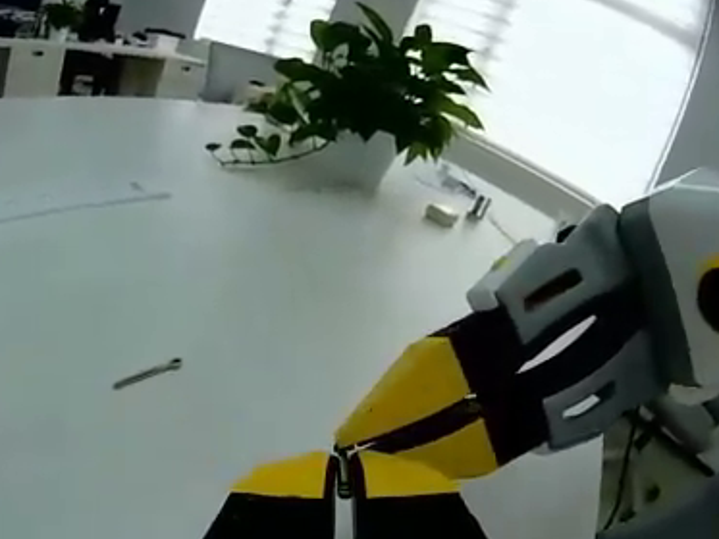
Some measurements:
- camera range gap the spot at pixel (490, 95) over the spot at pixel (41, 274): 1913 millimeters
- the spot at pixel (457, 181) camera range: 1256 millimeters
- the spot at pixel (228, 126) depth (from camera): 907 millimeters
- lens-to-spot at pixel (334, 41) distance: 711 millimeters
- Euclidean distance the spot at pixel (99, 482) to the spot at pixel (457, 181): 1249 millimeters
